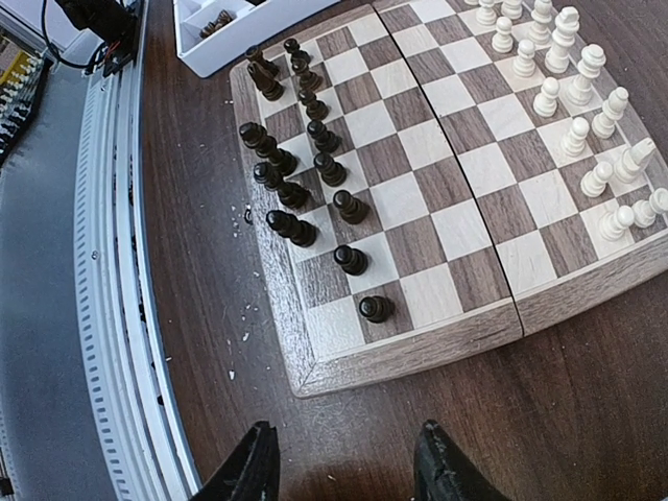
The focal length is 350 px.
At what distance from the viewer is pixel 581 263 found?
6.71 inches

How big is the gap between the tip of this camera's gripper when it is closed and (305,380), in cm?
11.9

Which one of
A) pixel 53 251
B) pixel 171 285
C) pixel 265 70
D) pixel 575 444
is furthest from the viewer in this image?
pixel 53 251

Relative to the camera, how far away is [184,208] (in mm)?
301

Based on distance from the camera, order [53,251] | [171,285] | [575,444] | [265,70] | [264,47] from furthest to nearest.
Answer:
[53,251] > [264,47] > [171,285] > [265,70] > [575,444]

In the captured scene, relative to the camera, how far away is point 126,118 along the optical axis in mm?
373

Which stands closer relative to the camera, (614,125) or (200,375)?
(614,125)

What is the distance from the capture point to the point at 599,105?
184mm

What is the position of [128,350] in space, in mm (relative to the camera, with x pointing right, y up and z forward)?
(-201, -97, 288)

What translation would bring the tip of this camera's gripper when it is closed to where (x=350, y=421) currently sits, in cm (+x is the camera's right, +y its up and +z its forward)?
(0.5, -6.0, 12.4)

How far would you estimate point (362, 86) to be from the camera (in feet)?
0.79

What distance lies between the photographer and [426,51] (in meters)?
0.23

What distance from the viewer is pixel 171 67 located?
370 mm

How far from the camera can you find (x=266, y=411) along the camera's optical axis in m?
0.23

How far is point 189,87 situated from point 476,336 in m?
0.37

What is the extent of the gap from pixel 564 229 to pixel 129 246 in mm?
368

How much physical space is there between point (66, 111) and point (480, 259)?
65.3cm

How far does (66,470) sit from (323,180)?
459mm

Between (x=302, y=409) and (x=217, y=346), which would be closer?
(x=302, y=409)

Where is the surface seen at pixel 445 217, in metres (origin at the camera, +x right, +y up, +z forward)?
(0.062, 0.018, 0.202)

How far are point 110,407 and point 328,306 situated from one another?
0.26 m

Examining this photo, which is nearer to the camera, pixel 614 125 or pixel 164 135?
pixel 614 125

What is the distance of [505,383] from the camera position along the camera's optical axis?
0.630 feet

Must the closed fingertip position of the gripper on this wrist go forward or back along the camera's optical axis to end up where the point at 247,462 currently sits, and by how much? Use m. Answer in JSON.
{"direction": "back", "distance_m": 0.023}

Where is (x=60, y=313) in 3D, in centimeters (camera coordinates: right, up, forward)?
(-33.9, -8.0, 33.3)

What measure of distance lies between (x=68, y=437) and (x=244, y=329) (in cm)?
30.2

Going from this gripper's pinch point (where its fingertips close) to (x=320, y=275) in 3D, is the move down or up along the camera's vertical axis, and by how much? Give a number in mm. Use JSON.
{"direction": "up", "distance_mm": 38}
